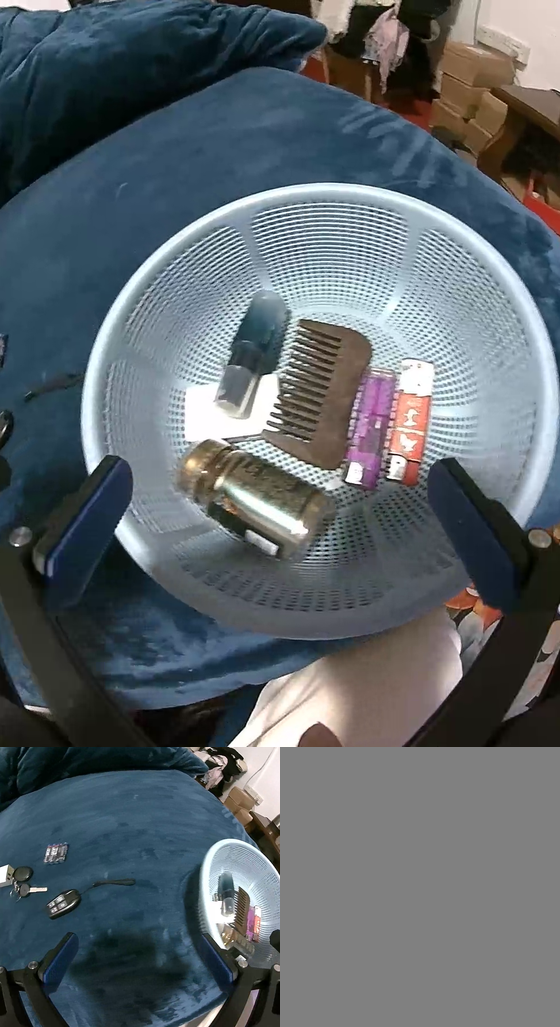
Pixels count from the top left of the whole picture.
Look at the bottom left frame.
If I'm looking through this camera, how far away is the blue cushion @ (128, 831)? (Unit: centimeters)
29.4
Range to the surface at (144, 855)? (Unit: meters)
0.269
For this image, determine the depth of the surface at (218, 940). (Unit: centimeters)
13.9
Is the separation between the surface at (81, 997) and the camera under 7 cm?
nope
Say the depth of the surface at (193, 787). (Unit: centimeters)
47.1
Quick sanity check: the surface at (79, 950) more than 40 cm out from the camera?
nope
